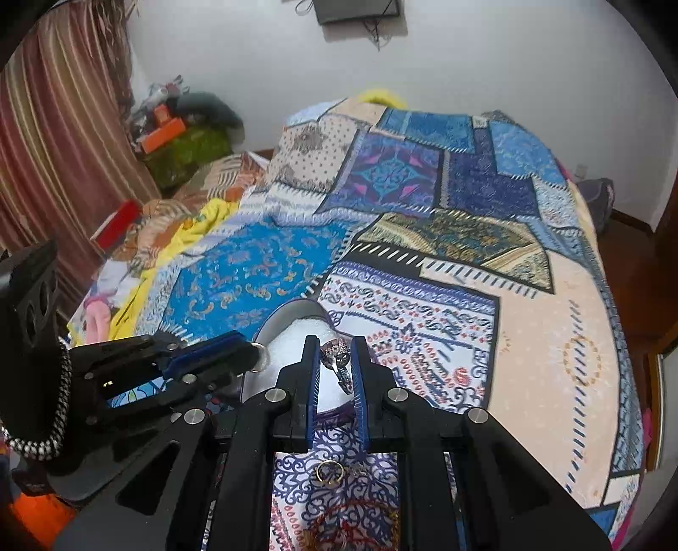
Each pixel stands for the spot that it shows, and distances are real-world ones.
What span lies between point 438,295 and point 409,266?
0.043 m

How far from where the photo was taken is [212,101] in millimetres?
1167

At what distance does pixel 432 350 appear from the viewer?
0.647ft

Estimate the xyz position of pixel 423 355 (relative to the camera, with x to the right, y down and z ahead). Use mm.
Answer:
(74, 61, 196)

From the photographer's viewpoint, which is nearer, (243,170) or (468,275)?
(468,275)

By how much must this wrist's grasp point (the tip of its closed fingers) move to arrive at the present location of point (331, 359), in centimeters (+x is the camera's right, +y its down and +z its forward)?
(-0.1, 0.7, 1.1)

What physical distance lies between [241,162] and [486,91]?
3.915ft

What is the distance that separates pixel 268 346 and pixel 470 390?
0.165 metres

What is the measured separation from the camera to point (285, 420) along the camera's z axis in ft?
0.227

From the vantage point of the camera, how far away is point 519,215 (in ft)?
1.166

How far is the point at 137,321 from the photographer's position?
13.58 inches

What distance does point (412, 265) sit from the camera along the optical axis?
0.831 ft

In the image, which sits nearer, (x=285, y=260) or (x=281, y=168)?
(x=285, y=260)

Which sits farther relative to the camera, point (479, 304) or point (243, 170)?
point (243, 170)

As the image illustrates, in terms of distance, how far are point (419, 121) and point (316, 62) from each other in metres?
0.875

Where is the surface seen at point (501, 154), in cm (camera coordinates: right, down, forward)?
(39.2, -28.9, 45.4)

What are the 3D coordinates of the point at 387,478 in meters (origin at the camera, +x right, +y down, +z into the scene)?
(0.038, 0.131, 0.134)

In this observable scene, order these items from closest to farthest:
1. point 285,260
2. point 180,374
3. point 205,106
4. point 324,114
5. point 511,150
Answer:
point 180,374 → point 285,260 → point 511,150 → point 324,114 → point 205,106

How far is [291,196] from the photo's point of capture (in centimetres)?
48.2

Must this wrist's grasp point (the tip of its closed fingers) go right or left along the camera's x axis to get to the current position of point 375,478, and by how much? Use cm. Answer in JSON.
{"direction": "right", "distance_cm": 2.9}

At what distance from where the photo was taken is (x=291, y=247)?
325 millimetres

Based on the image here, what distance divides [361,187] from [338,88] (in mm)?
1052

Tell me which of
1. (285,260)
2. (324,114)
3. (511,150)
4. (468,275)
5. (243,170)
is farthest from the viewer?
(243,170)

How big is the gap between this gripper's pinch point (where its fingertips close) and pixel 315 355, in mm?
28

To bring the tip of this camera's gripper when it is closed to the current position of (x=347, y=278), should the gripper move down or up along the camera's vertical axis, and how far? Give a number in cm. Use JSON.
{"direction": "up", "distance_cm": 3.8}

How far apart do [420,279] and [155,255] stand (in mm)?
723

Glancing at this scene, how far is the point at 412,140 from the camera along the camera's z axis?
0.529 m
